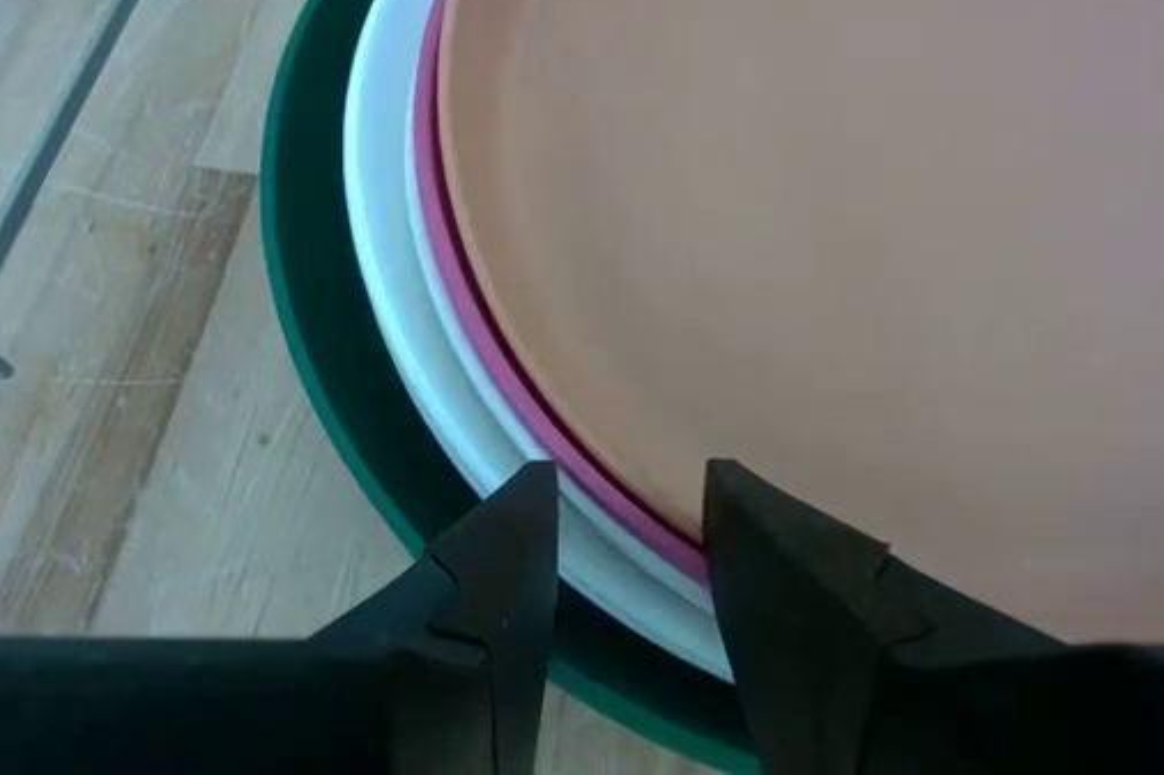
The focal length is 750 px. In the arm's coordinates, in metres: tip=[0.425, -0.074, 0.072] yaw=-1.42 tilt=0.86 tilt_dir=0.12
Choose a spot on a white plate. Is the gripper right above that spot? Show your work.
White plate: pixel (610, 580)
Spot straight below the gripper: (622, 517)
Error right in the image ≈ -0.001 m
Error up in the image ≈ -0.007 m
Image right, in the arm's axes = (cos(yaw), sin(yaw)) = (cos(-1.42), sin(-1.42)) = (0.150, -0.989)
Image up, in the arm's axes = (-sin(yaw), cos(yaw)) = (0.989, 0.150)
Move = error right × image right + error up × image up = -0.001 × (0.150, -0.989) + (-0.007) × (0.989, 0.150) = (-0.007, 0.000) m
Goal = tip + move = (0.425, -0.074) + (-0.007, 0.000) = (0.418, -0.074) m
Distance to move = √((-0.007)² + 0.000²) = 0.007 m
Lined up (within 0.02 m)? 0.007 < 0.02, so yes
